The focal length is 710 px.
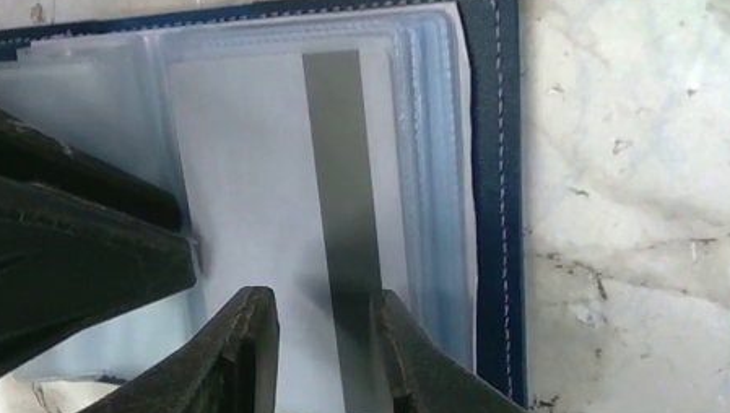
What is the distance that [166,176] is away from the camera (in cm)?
17.7

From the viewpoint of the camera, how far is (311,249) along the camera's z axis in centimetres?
17.0

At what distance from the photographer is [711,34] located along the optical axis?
13.1 centimetres

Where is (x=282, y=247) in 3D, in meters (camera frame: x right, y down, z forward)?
(-0.020, 0.010, 0.172)

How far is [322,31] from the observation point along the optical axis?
6.10 inches

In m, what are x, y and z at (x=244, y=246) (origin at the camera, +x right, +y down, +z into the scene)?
(-0.030, 0.010, 0.175)

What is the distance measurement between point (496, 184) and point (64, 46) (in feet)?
0.379

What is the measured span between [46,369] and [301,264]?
105 millimetres

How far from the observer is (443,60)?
147 mm

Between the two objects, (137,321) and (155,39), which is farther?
(137,321)

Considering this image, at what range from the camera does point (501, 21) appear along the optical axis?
0.466 ft

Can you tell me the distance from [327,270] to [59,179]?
0.065 meters

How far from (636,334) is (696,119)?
0.047 m

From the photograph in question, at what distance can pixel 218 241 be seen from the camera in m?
0.177

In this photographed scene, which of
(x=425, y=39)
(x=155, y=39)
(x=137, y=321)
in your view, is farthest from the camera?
(x=137, y=321)

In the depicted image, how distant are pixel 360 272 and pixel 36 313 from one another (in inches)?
2.86

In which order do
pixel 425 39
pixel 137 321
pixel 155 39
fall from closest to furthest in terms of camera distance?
pixel 425 39 < pixel 155 39 < pixel 137 321

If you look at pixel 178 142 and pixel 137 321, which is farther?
pixel 137 321

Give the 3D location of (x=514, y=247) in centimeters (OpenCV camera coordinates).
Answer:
(3.2, 0.9, 15.3)

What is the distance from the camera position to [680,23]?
132mm

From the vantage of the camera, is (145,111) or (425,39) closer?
(425,39)

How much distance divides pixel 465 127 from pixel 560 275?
0.038m

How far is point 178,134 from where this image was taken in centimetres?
17.3
